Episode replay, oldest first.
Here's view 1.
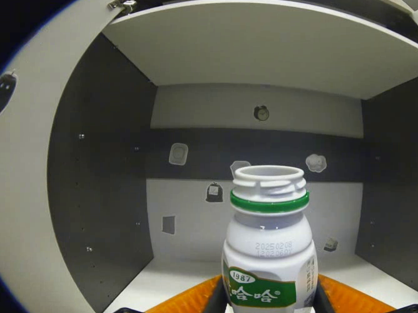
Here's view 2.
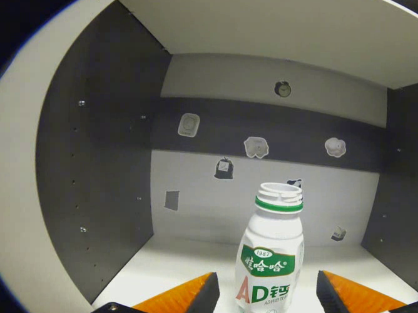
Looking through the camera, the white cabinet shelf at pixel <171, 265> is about 29.3 cm away.
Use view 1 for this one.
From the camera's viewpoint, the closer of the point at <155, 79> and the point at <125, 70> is the point at <125, 70>.
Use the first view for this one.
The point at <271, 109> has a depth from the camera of 39.6 cm.
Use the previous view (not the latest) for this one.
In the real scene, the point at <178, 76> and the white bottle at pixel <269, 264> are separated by 41.2 cm, point to point.
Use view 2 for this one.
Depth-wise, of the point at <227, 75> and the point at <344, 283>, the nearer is the point at <344, 283>.
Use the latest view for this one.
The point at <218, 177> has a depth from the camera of 36.8 cm.
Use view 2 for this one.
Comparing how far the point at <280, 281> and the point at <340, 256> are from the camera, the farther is the point at <340, 256>.
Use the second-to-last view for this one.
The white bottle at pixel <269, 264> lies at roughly 7.0 cm from the camera.
